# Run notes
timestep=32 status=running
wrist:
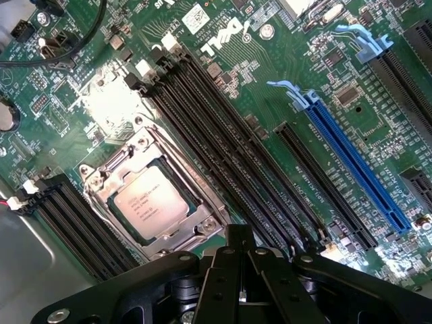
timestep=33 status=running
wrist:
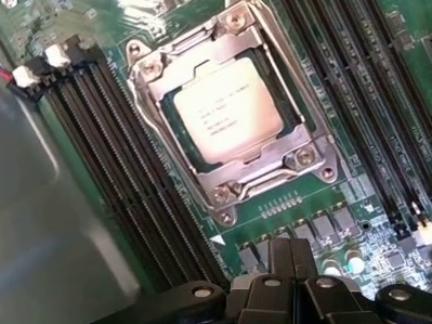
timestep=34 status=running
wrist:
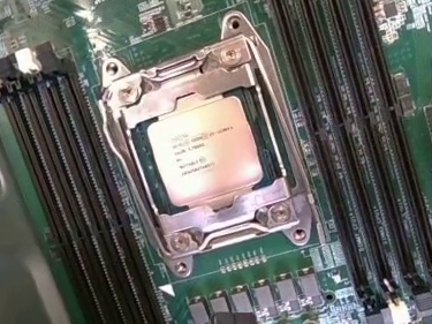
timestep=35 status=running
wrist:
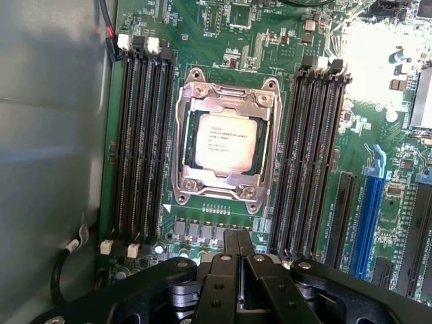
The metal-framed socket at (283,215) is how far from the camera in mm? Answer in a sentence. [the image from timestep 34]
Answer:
From where the picture was taken, the metal-framed socket at (283,215) is about 195 mm away.
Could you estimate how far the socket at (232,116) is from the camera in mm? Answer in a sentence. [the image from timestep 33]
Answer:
From the lens, the socket at (232,116) is about 196 mm away.
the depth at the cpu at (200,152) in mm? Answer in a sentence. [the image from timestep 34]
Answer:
From where the picture was taken, the cpu at (200,152) is about 194 mm away.
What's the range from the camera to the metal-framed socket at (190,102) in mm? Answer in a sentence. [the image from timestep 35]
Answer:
Seen from the camera, the metal-framed socket at (190,102) lies at a depth of 193 mm.
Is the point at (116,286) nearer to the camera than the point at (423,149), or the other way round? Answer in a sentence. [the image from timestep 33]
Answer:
Looking at the point at (423,149) and the point at (116,286), the camera sits closer to the point at (423,149).
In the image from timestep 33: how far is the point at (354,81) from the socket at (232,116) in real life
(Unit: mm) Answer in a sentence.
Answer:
Going straight from the socket at (232,116) to the point at (354,81) covers 57 mm.
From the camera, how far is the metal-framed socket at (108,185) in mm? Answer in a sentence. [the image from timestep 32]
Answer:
The estimated depth of the metal-framed socket at (108,185) from the camera is 179 mm.
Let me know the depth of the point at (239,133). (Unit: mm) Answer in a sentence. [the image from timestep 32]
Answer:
The camera sees the point at (239,133) at a depth of 157 mm.
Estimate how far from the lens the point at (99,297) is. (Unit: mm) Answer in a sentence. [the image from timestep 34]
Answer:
Along the camera's viewing axis, the point at (99,297) is 213 mm out.
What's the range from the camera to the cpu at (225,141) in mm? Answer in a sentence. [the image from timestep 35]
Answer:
In camera coordinates, the cpu at (225,141) has a depth of 194 mm.
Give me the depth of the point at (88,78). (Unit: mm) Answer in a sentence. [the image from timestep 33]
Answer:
The depth at the point at (88,78) is 212 mm.
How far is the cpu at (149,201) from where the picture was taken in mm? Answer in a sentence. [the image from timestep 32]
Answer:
The z-distance from the camera to the cpu at (149,201) is 174 mm.
